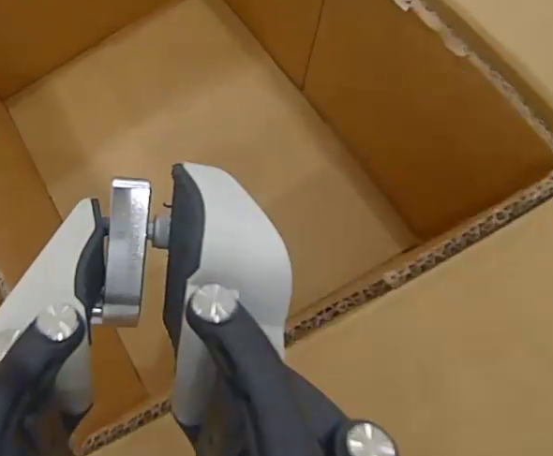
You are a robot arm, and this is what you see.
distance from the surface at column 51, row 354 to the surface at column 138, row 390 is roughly 235 mm
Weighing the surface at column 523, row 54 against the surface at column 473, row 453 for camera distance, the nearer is the surface at column 473, row 453.
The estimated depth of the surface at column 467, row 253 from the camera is 184 mm.
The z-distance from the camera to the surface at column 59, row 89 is 356 mm.
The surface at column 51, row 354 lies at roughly 73 mm from the camera.
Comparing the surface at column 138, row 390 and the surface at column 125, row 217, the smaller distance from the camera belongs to the surface at column 125, row 217.
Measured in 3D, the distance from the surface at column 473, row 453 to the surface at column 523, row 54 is 149 mm.
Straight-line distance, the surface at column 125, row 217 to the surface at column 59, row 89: 310 mm.
